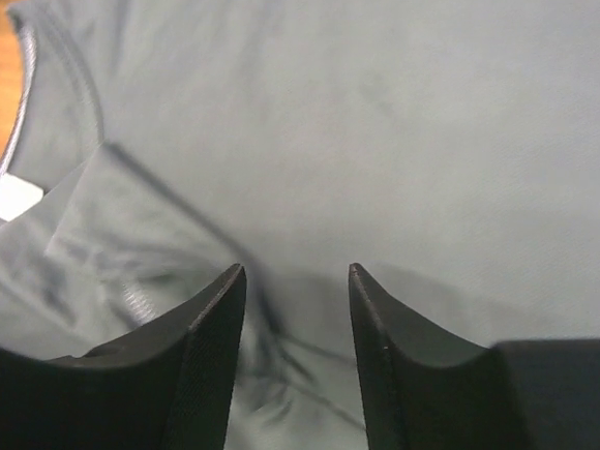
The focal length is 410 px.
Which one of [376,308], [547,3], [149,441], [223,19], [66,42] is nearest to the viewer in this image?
[149,441]

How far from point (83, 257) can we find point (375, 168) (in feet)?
0.526

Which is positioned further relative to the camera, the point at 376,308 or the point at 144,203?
the point at 144,203

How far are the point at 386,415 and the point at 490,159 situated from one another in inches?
5.05

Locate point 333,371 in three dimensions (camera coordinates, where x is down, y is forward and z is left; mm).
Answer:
(65, 180, -15)

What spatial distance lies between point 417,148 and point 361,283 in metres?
0.082

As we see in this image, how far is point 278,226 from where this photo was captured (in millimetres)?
192

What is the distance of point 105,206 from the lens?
8.54 inches

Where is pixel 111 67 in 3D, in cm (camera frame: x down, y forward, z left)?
(-8.6, 22.1, 10.3)

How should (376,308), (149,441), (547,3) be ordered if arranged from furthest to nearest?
(547,3) > (376,308) > (149,441)

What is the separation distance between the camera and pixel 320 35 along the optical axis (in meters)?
0.191

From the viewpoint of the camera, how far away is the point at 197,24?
209mm

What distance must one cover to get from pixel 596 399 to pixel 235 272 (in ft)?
0.383

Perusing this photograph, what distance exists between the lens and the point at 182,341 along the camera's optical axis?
0.082m

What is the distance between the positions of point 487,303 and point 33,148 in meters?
0.250

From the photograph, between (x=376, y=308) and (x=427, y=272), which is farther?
(x=427, y=272)

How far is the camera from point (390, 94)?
18.2 centimetres

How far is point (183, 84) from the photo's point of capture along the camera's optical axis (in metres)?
0.209

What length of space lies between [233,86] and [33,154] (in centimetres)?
12.5

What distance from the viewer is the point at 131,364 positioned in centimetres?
6.4

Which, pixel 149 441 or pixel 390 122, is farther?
pixel 390 122

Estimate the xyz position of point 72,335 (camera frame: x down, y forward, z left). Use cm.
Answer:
(5.9, 21.9, 12.1)

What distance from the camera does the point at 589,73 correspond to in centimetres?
16.1
